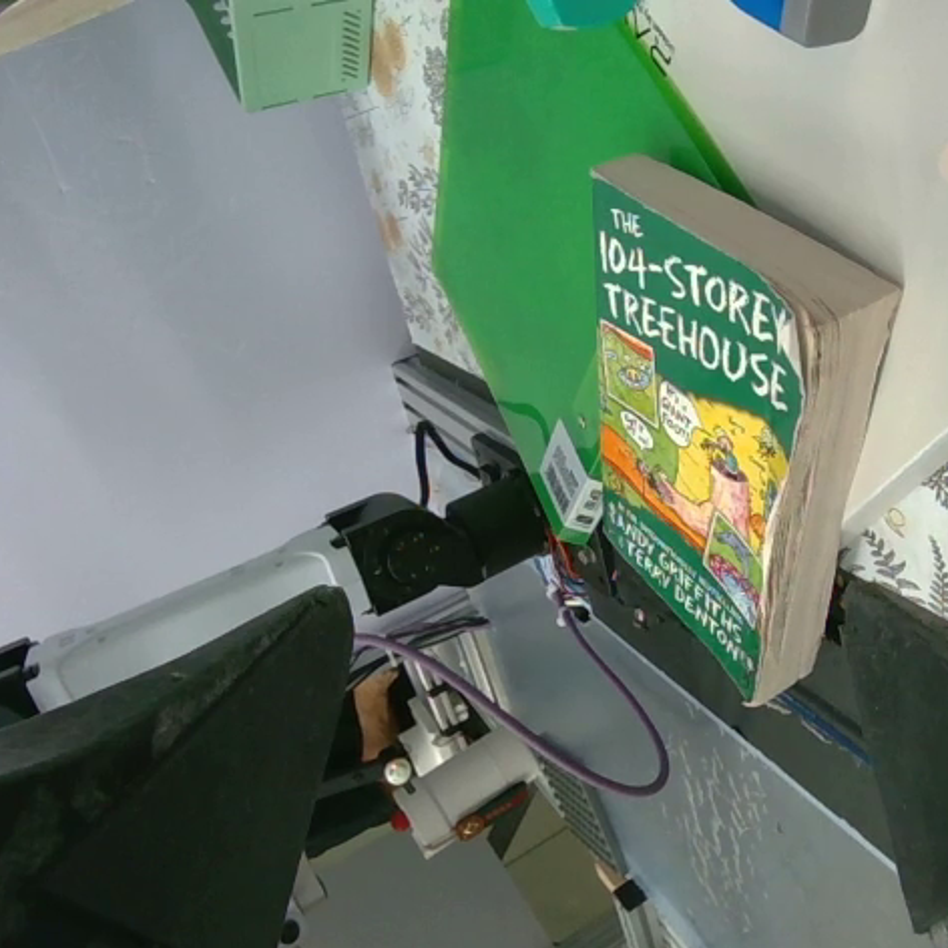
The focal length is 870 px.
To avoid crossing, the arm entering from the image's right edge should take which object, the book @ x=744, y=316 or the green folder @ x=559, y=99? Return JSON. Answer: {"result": "the book"}
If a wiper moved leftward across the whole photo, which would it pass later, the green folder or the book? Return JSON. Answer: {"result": "the green folder"}
